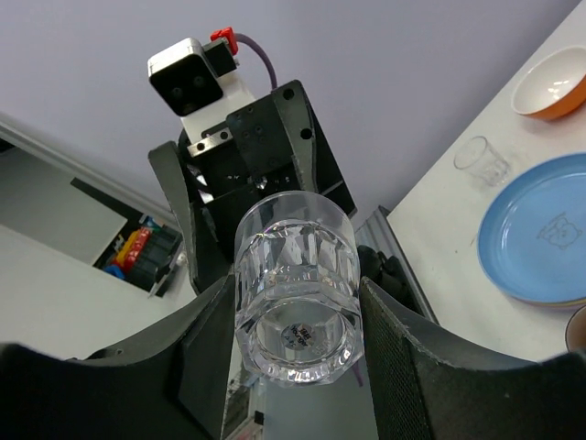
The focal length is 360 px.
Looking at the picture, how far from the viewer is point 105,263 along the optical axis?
2.851m

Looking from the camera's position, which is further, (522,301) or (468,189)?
(468,189)

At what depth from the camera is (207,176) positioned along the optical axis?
26.6 cm

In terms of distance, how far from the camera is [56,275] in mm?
2603

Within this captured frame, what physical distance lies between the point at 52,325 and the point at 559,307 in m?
2.860

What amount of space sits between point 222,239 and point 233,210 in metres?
0.022

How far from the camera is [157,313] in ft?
9.017

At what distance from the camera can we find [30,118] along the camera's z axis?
0.728 metres

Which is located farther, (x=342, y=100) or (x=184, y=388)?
(x=342, y=100)

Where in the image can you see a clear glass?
[482,161]

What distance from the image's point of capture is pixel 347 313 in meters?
0.125

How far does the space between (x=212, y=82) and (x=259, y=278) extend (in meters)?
0.177

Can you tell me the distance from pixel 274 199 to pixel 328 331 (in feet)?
0.222

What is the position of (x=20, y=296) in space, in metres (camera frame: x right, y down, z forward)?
(-1.905, 0.482, 2.421)

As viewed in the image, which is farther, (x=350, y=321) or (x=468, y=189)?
(x=468, y=189)

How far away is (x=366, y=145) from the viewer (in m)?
0.814

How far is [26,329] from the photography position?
91.41 inches

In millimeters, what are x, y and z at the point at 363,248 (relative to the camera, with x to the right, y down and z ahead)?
(105, 39, 602)
